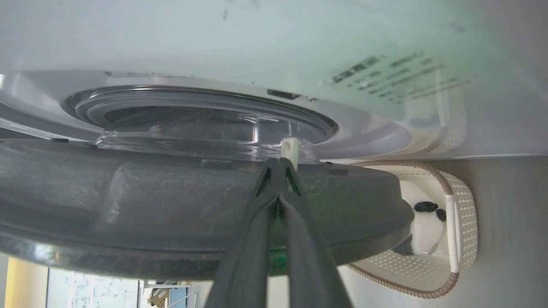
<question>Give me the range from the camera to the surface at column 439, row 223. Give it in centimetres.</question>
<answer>39.0cm.</answer>
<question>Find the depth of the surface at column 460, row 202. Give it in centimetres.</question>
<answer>32.4cm.</answer>
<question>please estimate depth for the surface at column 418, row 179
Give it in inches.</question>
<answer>16.7in.</answer>
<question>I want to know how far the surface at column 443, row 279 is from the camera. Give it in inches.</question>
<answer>13.9in.</answer>
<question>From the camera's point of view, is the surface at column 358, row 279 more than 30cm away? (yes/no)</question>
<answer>Yes.</answer>
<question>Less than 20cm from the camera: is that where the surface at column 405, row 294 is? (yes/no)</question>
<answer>No.</answer>
